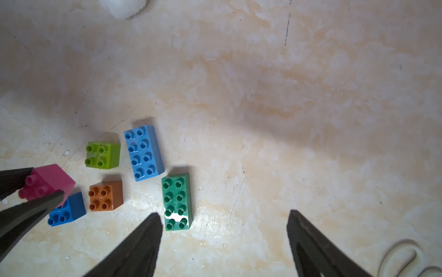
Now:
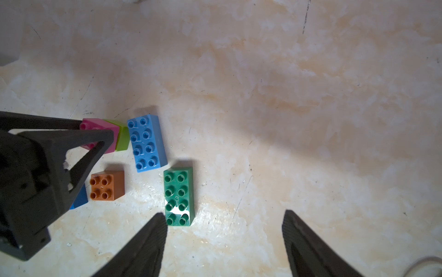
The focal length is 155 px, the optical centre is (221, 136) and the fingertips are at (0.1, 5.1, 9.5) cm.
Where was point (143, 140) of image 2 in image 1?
[140, 150]
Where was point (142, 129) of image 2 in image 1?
[139, 139]
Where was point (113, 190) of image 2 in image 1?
[112, 200]
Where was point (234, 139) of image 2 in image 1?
[227, 144]
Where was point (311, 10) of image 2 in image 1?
[291, 24]
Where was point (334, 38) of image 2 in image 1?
[313, 49]
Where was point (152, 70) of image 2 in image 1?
[146, 83]
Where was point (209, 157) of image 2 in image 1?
[205, 162]
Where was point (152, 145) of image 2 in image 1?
[149, 154]
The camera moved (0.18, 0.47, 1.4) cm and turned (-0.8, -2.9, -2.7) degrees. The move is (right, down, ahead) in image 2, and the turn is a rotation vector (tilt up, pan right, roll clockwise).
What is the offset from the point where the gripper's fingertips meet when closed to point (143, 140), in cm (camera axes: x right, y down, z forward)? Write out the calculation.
Match in image 1: (140, 150)
Lens distortion: small
Without the rotation = (140, 150) rotated by (0.8, 2.9, 2.7) degrees = (149, 144)
Parallax in x = 149 − 143 = 6 px, too small to triangulate
Estimated depth ≈ 19.7 cm
Right of the camera = (x − centre x) × depth ÷ focal length = (143 − 221) × 19.7 ÷ 155 = -9.9 cm
Down from the camera = (y − centre y) × depth ÷ focal length = (140 − 136) × 19.7 ÷ 155 = 0.5 cm
From the fingertips = (right, down, depth) − fingertips = (-9.9, 0.5, 19.7) − (0.1, 5.1, 9.5) = (-10.0, -4.6, 10.2) cm
Between the fingers? no
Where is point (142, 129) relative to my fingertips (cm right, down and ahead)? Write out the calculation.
Match in image 1: (139, 139)
Lens distortion: small
Without the rotation = (139, 139) rotated by (0.8, 2.9, 2.7) degrees = (149, 133)
Parallax in x = 149 − 142 = 7 px, too small to triangulate
Estimated depth ≈ 19.6 cm
Right of the camera = (x − centre x) × depth ÷ focal length = (142 − 221) × 19.6 ÷ 155 = -10.0 cm
Down from the camera = (y − centre y) × depth ÷ focal length = (129 − 136) × 19.6 ÷ 155 = -0.9 cm
From the fingertips = (right, down, depth) − fingertips = (-10.0, -0.9, 19.6) − (0.1, 5.1, 9.5) = (-10.1, -6.0, 10.1) cm
Between the fingers? no
